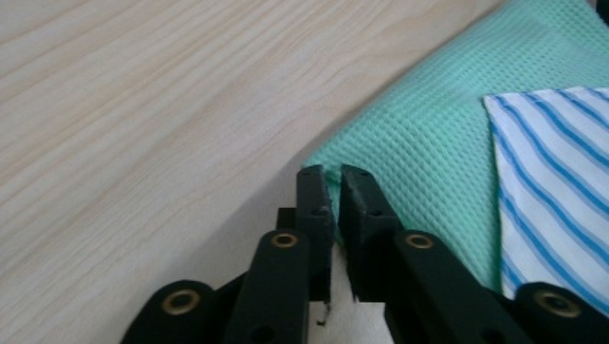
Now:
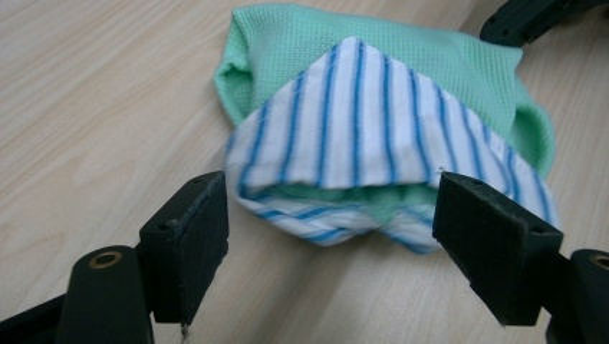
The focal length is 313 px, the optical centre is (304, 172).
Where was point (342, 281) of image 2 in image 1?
out of view
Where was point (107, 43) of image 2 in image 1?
[187, 91]
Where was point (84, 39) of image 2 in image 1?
[158, 82]
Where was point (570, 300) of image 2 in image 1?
on the gripper
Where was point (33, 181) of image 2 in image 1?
[84, 299]
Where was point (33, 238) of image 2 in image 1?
out of view
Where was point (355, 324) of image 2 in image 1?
out of view
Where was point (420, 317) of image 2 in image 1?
out of view
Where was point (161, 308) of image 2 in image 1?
on the gripper
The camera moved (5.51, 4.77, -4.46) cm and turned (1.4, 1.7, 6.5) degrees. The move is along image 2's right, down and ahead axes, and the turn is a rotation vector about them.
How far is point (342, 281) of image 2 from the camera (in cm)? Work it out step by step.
Same point in image 1: out of view, so can't triangulate
Depth ≈ 14.0 cm
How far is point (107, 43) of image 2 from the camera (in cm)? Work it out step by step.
Same point in image 1: (187, 91)
Lens distortion: small
Corrected for the turn = (187, 91) rotated by (-1.4, -1.7, -6.5) degrees = (169, 113)
Parallax in y = 113 - 43 = 70 px
Pixels from centre = 113 - 172 = -59 px
Depth = (focal length * move down - pixels from centre * move ahead) / parallax = (313 * 4.77 - (-59) * (-4.46)) / 70 = (1493.01 - 263.14) / 70 = 1229.87 / 70 = 17.6 cm
